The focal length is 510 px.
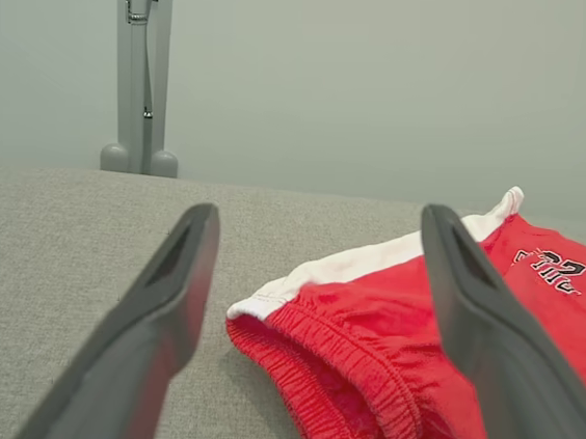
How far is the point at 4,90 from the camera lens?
66.8 centimetres

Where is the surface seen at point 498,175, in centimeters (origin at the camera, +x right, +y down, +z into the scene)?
(31.7, -6.8, 76.5)

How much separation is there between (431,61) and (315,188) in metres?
0.24

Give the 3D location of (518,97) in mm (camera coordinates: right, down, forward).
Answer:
(324, -176, 702)

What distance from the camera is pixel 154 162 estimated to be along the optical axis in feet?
2.38

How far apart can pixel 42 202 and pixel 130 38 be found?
0.35 m

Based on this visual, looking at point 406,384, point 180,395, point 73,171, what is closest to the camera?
point 406,384

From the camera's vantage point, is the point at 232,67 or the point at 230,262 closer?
the point at 230,262

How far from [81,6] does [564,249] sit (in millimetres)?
605

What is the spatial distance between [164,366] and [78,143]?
70.6 cm

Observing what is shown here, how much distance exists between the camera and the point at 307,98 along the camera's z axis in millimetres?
692

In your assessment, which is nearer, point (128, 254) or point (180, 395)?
point (180, 395)

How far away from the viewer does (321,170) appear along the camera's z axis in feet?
2.46

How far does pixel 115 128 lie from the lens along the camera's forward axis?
2.304 feet

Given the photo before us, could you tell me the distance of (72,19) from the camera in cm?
62.6

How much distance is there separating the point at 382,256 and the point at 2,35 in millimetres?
588

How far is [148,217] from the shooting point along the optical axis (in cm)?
37.9

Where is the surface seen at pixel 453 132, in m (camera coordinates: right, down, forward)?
(0.235, -0.128, 0.725)

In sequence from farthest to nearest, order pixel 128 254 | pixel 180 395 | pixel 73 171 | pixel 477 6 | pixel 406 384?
pixel 477 6 > pixel 73 171 > pixel 128 254 > pixel 180 395 > pixel 406 384

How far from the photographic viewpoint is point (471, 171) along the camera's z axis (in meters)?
0.76

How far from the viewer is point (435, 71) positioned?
2.231 feet

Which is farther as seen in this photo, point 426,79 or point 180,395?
point 426,79

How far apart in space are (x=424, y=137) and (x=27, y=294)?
57.9 centimetres
